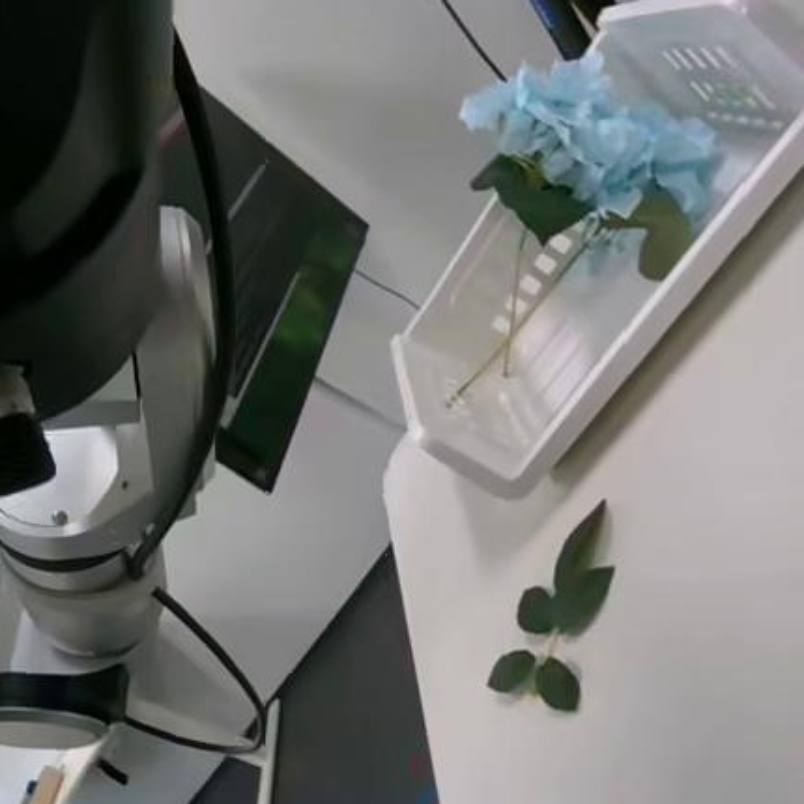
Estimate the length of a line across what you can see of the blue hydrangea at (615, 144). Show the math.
Actual size ≈ 17.9 cm
Endpoints: (513, 80), (708, 202)
Size in the image = √((708 − 513)² + (202 − 80)²) = 230 px
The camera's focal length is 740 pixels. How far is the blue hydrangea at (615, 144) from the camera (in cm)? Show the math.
Distance from the camera = focal length × actual size / size in the image = 740 × 17.9 / 230 = 57.6 cm
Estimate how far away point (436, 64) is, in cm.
201.1
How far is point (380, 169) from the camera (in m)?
2.149
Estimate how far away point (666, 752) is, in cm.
38.8
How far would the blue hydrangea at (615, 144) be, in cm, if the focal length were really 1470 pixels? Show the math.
Distance from the camera = focal length × actual size / size in the image = 1470 × 17.9 / 230 = 114.4 cm
